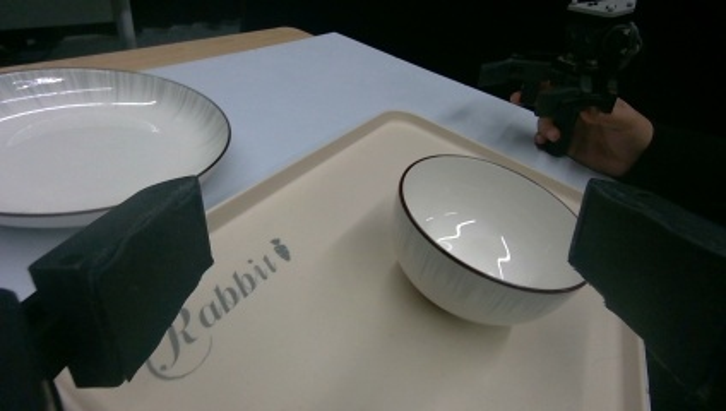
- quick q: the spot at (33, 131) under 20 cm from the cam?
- No
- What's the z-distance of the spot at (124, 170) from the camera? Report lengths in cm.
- Close to 25.7 cm.
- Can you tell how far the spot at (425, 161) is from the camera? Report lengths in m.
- 0.243 m or so.
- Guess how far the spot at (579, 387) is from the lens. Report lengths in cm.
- Close to 20.9 cm.
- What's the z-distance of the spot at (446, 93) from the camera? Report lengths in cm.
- The camera is 53.4 cm from the spot at (446, 93).
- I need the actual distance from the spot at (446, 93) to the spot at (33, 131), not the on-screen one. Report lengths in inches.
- Just about 18.1 in.
